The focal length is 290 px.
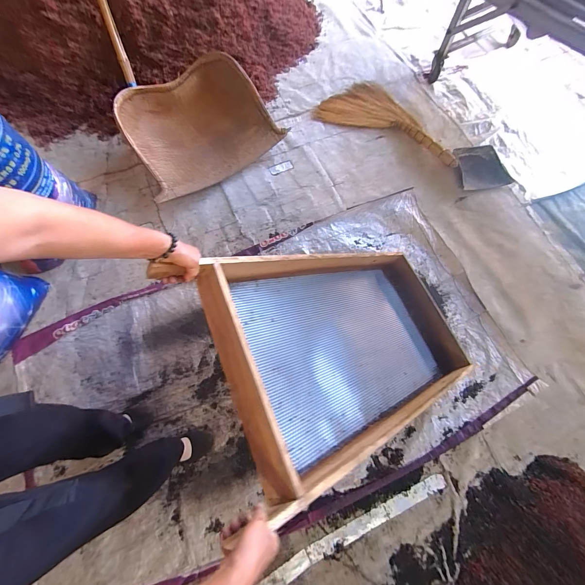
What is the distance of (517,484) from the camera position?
0.96 meters

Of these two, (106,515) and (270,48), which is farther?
(270,48)

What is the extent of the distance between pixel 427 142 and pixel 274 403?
55.56 inches

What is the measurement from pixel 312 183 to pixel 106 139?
1.06 meters

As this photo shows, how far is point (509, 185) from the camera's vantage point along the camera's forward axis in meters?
1.34

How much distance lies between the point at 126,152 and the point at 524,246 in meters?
1.91

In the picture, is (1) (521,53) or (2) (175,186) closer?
(2) (175,186)

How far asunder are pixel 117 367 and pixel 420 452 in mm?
1150

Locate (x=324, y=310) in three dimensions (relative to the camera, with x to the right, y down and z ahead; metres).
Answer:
(0.102, 0.058, 0.908)

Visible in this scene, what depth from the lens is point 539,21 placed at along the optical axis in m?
1.13

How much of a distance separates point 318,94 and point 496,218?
3.679ft

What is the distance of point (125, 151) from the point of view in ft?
4.64

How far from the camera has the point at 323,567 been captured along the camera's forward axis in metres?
0.91

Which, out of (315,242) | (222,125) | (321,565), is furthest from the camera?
(222,125)

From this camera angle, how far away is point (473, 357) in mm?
1120

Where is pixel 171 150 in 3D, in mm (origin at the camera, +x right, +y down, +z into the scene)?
(-582, -682, 1385)

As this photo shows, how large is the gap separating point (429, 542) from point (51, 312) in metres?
1.59

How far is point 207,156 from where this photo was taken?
1.41 meters

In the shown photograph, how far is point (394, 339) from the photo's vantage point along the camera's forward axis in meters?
1.01

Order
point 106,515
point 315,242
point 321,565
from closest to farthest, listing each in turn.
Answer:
1. point 106,515
2. point 321,565
3. point 315,242

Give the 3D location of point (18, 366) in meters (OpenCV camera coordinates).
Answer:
(-1.021, 0.274, 1.072)

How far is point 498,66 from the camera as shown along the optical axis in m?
1.56

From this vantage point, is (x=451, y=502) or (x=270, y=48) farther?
(x=270, y=48)
